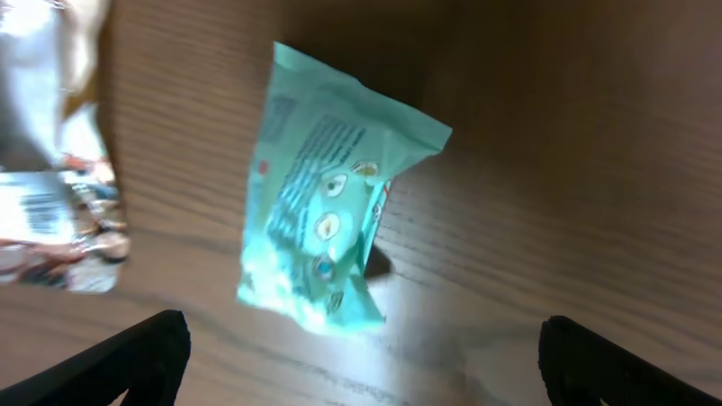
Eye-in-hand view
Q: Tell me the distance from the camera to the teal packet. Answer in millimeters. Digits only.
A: 154
